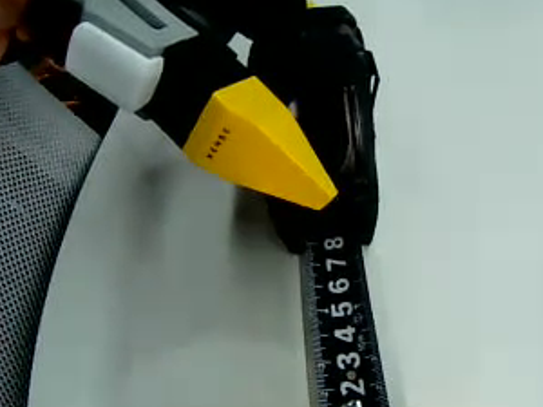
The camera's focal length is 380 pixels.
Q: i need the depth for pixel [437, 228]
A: roughly 158mm
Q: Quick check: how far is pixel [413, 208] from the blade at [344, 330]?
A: roughly 73mm
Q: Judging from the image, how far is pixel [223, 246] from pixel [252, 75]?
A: roughly 88mm
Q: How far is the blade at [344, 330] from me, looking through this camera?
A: roughly 124mm
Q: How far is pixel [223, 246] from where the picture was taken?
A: roughly 180mm
